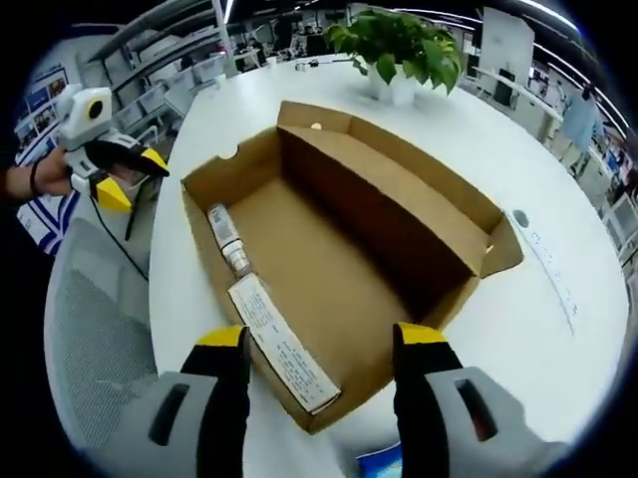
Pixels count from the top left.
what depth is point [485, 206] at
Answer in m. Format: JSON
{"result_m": 0.207}

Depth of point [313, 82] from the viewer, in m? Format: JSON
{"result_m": 0.648}

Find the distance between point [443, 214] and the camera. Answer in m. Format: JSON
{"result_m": 0.183}

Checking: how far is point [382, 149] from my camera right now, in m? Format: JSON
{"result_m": 0.303}

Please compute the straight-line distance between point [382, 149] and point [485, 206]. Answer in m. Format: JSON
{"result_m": 0.180}

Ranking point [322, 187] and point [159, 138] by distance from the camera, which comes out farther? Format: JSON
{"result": "point [159, 138]"}

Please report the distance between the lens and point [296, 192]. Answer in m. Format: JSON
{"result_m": 0.296}

